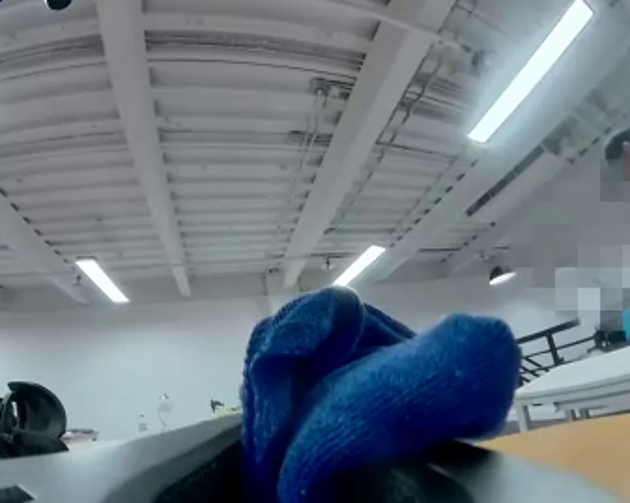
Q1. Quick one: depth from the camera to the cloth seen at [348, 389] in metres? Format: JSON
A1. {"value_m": 0.07}

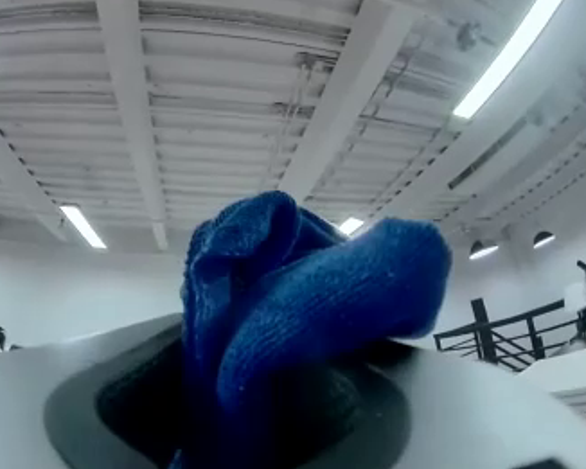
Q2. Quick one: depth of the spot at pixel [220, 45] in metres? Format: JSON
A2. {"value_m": 1.44}

